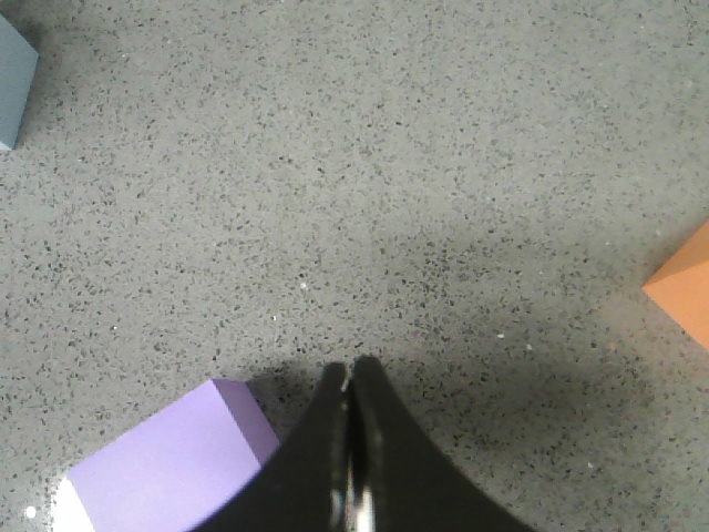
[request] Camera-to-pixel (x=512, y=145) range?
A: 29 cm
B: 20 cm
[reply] A: 29 cm
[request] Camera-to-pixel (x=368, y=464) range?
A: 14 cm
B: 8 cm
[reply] B: 8 cm
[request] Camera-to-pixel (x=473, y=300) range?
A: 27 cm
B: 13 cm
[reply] A: 27 cm
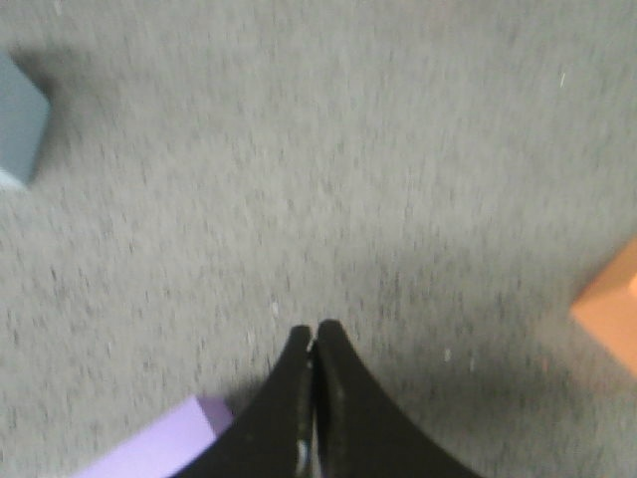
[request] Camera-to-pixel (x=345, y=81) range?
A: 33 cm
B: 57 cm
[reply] A: 33 cm
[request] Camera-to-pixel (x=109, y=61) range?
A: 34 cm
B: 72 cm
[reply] A: 34 cm
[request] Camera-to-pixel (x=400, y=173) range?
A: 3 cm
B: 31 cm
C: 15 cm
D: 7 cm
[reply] B: 31 cm
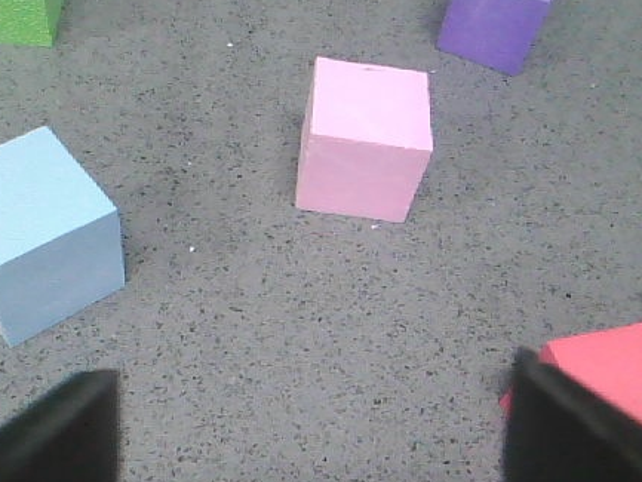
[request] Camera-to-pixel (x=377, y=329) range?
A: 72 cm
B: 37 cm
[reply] B: 37 cm
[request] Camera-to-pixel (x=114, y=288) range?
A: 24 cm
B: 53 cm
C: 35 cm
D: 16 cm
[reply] C: 35 cm
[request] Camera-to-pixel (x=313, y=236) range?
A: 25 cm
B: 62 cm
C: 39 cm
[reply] C: 39 cm
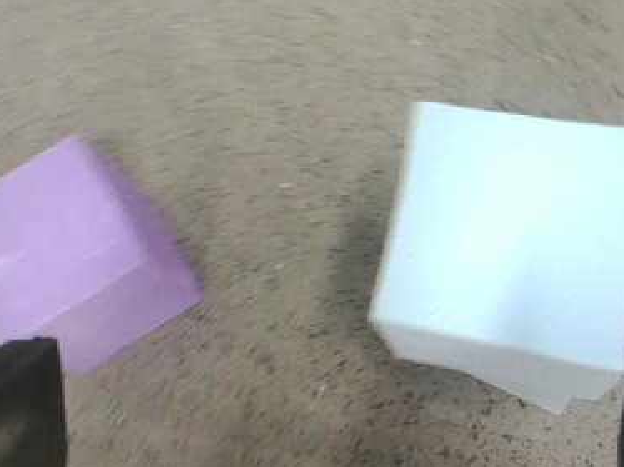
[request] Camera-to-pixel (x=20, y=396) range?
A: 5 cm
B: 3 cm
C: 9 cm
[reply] C: 9 cm
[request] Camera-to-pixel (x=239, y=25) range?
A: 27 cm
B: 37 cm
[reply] B: 37 cm
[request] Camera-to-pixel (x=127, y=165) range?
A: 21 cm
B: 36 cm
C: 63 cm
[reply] B: 36 cm
